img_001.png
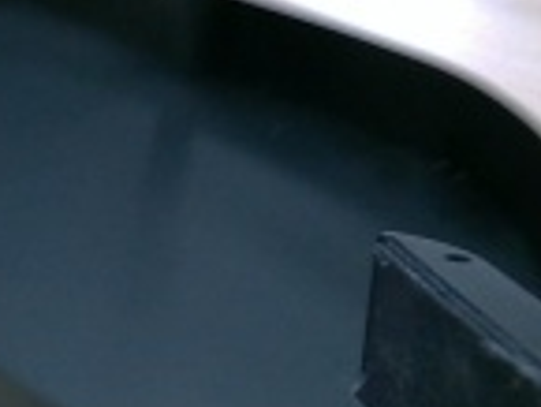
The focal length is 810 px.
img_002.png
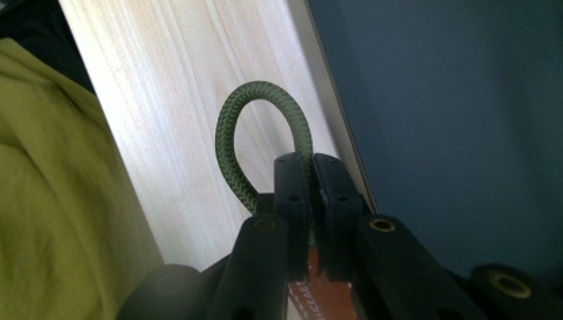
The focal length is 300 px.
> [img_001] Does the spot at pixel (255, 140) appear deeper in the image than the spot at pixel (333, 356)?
Yes
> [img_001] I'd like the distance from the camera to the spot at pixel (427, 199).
23.9 centimetres
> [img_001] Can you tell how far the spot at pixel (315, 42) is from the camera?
25.9 centimetres
